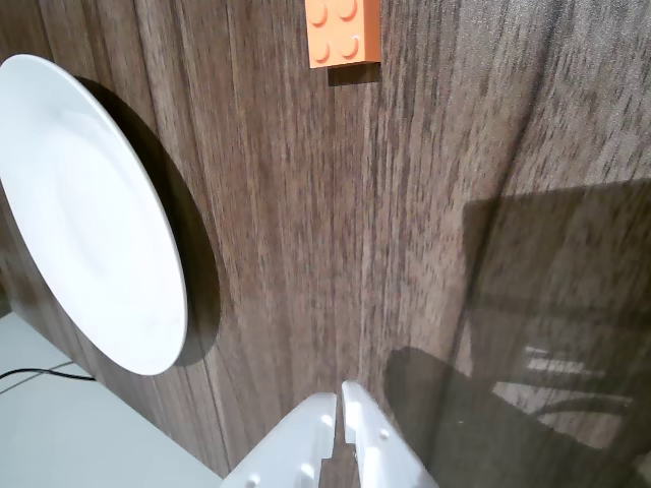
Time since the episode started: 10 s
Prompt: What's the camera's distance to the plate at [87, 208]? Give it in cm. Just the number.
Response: 23.4

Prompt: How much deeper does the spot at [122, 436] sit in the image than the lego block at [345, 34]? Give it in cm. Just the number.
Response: 27.9

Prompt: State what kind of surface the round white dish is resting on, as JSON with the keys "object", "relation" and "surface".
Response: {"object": "white dish", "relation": "on", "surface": "wood-grain surface"}

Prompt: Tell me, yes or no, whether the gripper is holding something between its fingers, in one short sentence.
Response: No, the gripper's fingers are empty.

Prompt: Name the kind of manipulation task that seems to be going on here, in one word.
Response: Pick-and-place

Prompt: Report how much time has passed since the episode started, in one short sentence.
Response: 10 s have passed since the episode started.

